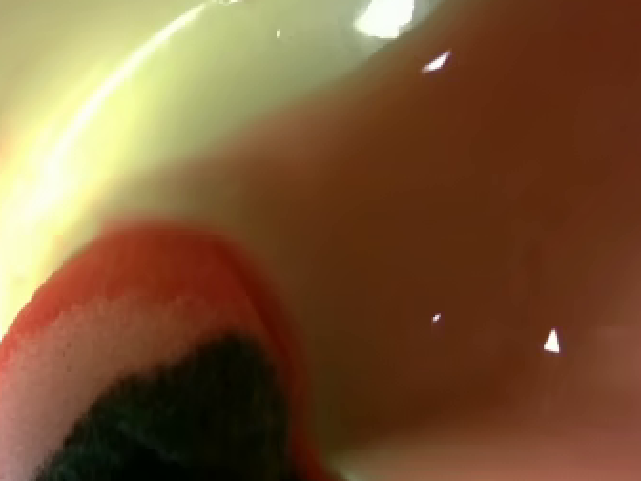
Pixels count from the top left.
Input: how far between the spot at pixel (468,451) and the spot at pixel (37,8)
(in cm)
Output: 9.1cm.
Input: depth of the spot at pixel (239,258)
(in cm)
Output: 9.3cm.
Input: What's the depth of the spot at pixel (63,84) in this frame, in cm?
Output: 8.4cm.
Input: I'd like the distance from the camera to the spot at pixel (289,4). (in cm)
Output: 7.9cm.
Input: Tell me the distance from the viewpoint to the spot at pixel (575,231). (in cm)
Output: 8.8cm.
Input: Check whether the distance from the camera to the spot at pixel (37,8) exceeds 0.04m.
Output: Yes.
